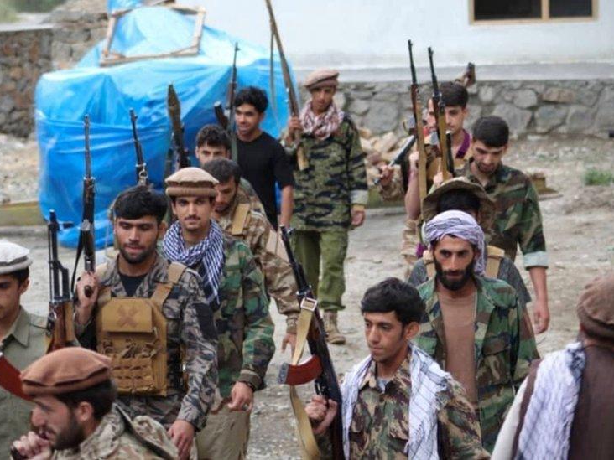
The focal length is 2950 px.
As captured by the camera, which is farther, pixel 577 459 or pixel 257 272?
pixel 257 272

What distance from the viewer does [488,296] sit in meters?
10.6

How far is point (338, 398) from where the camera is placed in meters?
9.56

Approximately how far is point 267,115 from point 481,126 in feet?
50.5

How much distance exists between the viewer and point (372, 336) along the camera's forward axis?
9291 millimetres

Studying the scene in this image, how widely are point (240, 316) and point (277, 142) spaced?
5628mm

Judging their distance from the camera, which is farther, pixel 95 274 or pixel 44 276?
pixel 44 276

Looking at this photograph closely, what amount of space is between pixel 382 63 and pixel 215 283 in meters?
28.0

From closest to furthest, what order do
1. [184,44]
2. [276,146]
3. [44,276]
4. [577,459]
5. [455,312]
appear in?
[577,459]
[455,312]
[276,146]
[44,276]
[184,44]

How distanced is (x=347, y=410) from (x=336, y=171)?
991 centimetres

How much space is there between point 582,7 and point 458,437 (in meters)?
31.1

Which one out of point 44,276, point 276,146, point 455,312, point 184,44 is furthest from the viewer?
point 184,44

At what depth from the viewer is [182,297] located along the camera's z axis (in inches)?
426

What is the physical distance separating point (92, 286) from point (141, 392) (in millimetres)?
426

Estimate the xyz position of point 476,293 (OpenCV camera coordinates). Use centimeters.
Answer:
(61, 23, 1066)

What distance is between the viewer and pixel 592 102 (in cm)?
3506

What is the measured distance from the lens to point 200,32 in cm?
3037

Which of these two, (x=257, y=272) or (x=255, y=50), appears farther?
(x=255, y=50)

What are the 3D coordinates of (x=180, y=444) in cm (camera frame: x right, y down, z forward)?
(-44, 74, 1018)

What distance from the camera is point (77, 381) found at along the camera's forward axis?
286 inches

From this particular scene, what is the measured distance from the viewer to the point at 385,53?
39.9m

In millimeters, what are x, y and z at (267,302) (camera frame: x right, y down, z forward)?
(-170, 311, 12569)

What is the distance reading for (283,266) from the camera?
13343 mm
